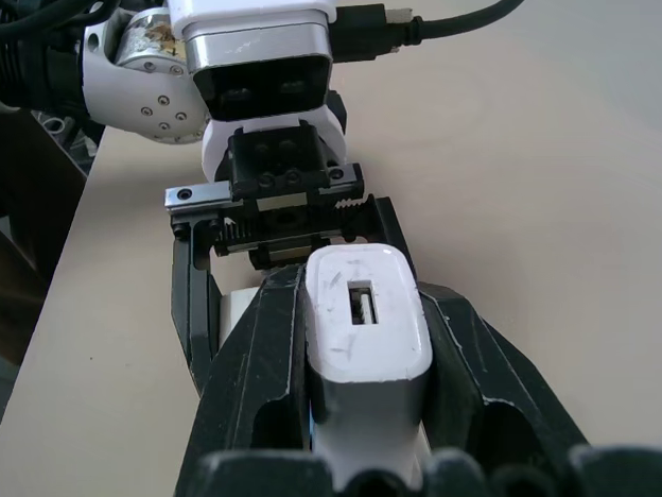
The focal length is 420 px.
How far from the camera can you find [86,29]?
197 millimetres

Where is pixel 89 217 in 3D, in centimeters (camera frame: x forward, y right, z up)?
(23.5, -13.7, 1.8)

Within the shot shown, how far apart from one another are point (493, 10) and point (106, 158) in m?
0.245

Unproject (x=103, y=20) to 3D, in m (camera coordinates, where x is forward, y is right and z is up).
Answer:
(0.196, -0.109, 0.109)

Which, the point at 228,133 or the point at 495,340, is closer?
the point at 495,340

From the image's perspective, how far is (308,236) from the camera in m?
0.168

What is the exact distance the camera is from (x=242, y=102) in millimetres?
134

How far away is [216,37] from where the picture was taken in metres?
0.111

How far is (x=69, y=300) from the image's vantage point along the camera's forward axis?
19.0 cm

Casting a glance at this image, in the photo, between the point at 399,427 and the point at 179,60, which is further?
the point at 179,60

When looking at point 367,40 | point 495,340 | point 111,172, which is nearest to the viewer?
point 495,340

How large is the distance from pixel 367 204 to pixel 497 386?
0.350 ft

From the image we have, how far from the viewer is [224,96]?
127 mm

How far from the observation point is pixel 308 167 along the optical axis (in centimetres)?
14.8

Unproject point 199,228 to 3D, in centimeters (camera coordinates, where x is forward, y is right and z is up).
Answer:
(14.9, -4.7, 0.7)

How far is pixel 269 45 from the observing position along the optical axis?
0.112m

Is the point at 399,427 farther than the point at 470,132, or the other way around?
the point at 470,132

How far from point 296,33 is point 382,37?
1.54 inches

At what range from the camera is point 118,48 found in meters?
0.209

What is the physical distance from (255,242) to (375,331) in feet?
0.318

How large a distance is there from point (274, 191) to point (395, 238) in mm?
45

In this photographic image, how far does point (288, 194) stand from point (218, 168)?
37mm

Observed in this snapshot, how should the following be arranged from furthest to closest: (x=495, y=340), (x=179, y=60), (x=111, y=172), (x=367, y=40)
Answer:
(x=111, y=172), (x=179, y=60), (x=367, y=40), (x=495, y=340)
